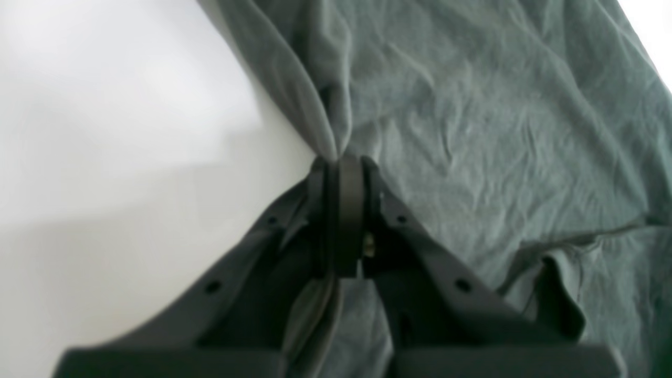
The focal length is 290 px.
Let me know the depth of pixel [96, 356].
a: 2 centimetres
b: 3 centimetres
c: 4 centimetres
c

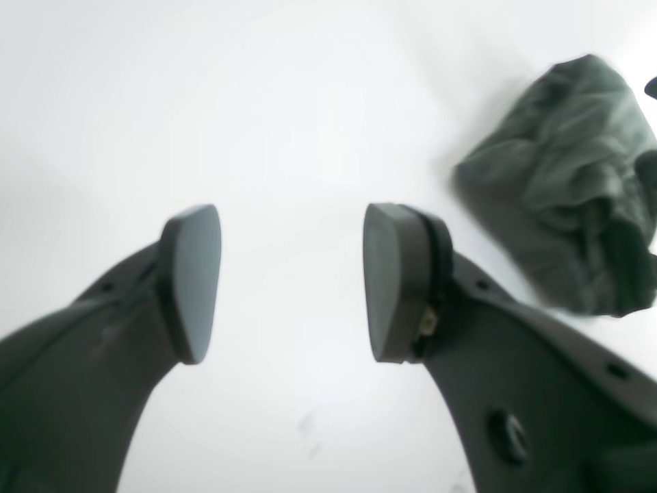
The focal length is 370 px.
Let me know the depth of pixel [79, 168].
a: 20 centimetres
b: 14 centimetres
c: 30 centimetres
a

